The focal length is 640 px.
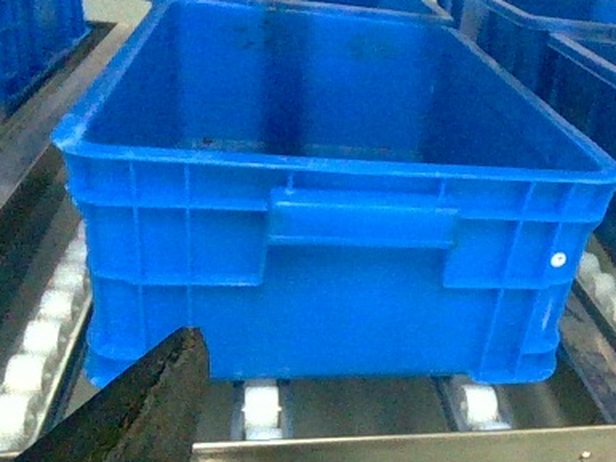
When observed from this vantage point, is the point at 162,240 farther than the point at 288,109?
No

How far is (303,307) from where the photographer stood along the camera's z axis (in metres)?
0.385

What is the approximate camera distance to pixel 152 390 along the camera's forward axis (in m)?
0.086

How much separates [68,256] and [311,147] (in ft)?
1.031

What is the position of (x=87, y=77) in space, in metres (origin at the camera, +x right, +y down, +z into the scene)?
(-0.303, -0.214, 0.928)

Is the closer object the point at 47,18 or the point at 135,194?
the point at 135,194

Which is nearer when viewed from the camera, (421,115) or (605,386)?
(605,386)

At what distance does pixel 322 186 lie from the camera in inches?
13.32

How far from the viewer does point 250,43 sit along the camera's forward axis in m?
0.716

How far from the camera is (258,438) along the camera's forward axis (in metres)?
0.386

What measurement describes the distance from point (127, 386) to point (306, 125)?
2.270 feet

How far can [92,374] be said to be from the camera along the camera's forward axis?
1.334ft

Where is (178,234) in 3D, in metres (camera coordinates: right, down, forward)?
(-0.068, 0.002, 0.352)

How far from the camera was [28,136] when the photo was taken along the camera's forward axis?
70.4 centimetres

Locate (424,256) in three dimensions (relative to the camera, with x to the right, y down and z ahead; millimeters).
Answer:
(69, 15, 371)

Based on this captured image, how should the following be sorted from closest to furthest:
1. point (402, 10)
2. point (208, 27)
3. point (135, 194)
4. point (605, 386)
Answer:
point (135, 194)
point (605, 386)
point (208, 27)
point (402, 10)

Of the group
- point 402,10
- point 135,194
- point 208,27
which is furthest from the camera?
point 402,10

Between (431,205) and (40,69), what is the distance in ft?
2.461

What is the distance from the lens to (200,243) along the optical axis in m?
0.355

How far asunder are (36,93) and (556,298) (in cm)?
74.2

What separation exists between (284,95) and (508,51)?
1.087 ft

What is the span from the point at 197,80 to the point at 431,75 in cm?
26.6

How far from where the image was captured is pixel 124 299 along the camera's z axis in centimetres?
37.5
